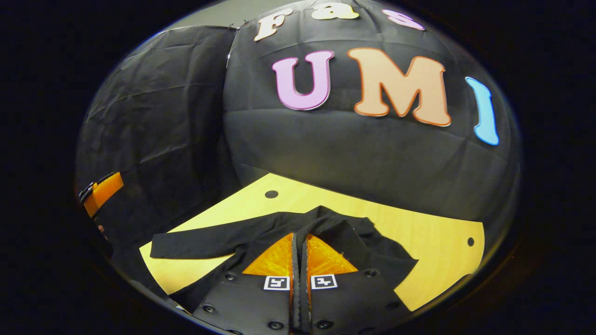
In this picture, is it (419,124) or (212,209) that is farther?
(212,209)

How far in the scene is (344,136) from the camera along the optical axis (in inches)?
20.98

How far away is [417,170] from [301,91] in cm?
56.7

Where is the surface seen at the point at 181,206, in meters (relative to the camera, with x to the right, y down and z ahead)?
(-0.821, 0.201, 0.883)

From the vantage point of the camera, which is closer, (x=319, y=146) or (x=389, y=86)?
(x=389, y=86)

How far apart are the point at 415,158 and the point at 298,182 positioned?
513 millimetres

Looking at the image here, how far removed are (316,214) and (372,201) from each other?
11.11 inches

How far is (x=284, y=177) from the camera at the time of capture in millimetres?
796

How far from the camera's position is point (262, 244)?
36.5cm

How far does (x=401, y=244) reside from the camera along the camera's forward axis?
1.078 ft

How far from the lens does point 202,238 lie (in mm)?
368

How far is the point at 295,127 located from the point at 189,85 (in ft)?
2.467

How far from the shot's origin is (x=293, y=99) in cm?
57.2

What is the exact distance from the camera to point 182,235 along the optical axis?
1.199 ft

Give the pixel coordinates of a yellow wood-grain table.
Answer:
(418, 230)

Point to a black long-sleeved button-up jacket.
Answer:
(372,254)

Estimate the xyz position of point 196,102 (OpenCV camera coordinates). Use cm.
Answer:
(-59.9, -55.8, 68.0)

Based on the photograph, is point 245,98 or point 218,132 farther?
point 218,132

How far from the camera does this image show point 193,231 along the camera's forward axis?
1.280 feet
